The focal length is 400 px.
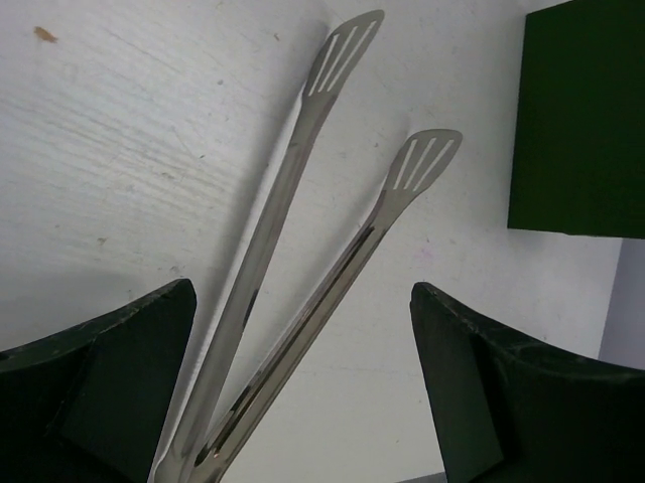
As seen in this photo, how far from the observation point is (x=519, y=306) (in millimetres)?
448

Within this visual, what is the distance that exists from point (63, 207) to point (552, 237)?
1.691 feet

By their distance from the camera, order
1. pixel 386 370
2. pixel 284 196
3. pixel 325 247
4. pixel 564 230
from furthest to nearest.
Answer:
pixel 564 230, pixel 386 370, pixel 325 247, pixel 284 196

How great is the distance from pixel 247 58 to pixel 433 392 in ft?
0.575

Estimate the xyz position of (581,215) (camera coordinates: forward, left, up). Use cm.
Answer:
(35.1, -23.9, 2.7)

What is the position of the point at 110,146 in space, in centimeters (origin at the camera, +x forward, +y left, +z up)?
(16.5, 8.6, 4.2)

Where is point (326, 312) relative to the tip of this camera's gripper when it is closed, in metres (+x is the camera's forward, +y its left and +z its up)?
(0.106, -0.012, -0.026)

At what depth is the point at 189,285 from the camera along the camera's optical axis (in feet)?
0.495

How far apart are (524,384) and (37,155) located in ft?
0.571

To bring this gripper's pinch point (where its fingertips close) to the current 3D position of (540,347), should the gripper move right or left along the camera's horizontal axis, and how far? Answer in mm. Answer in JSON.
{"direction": "right", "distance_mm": 54}

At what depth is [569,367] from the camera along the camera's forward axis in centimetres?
6.8

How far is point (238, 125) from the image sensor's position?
0.658ft

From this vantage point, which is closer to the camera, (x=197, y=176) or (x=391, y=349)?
(x=197, y=176)

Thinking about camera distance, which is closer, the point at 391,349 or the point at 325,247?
the point at 325,247

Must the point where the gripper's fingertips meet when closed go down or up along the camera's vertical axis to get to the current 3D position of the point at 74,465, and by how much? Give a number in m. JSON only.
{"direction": "down", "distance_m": 0.028}

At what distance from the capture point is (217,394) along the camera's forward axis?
20.6cm

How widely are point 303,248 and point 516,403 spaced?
0.174m

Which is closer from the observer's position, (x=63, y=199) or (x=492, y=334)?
(x=492, y=334)

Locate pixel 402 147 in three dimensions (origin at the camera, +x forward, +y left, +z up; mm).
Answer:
(284, -63, 70)

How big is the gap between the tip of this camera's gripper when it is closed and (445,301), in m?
0.054

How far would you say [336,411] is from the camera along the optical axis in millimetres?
273

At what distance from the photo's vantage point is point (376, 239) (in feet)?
0.911

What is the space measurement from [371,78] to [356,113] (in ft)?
0.088

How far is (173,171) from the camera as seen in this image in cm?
18.3

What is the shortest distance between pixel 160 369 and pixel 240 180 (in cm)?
11.1

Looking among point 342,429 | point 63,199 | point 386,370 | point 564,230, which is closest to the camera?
point 63,199

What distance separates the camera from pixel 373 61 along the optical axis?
25.5cm
